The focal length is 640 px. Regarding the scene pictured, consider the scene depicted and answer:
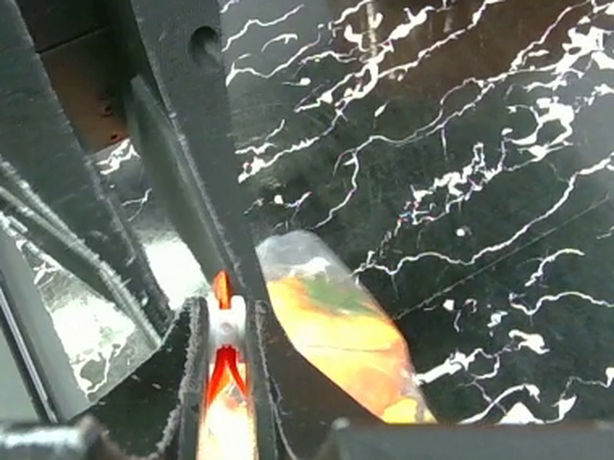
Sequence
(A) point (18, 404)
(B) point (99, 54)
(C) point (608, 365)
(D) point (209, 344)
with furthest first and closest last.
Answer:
(A) point (18, 404) → (C) point (608, 365) → (B) point (99, 54) → (D) point (209, 344)

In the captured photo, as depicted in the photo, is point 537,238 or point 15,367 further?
point 15,367

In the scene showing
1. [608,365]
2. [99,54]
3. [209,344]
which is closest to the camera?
[209,344]

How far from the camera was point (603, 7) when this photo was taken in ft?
1.474

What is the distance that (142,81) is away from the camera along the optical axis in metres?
0.141

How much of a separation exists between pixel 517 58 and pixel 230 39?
0.208 metres

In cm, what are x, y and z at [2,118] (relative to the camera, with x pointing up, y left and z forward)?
(2.1, 5.8, 11.5)

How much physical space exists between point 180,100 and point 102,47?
0.033 metres

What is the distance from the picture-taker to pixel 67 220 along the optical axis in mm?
128

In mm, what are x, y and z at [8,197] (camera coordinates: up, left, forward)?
(9, 78, 158)

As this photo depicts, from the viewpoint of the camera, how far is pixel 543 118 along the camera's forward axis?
0.442m

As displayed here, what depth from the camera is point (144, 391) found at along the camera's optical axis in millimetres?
88

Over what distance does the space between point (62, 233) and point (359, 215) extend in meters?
0.326

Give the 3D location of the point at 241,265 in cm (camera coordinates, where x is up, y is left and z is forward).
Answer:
(-0.8, 1.6, 15.1)

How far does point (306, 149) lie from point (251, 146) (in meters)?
0.041

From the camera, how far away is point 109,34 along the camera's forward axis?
14.8cm

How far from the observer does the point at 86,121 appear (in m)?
0.169

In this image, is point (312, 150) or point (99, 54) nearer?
point (99, 54)

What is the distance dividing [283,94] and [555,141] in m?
0.189

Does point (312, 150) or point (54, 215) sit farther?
point (312, 150)

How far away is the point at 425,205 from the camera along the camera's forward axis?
44.2cm

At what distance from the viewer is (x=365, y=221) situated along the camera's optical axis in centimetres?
44.6

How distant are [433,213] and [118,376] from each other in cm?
25.2
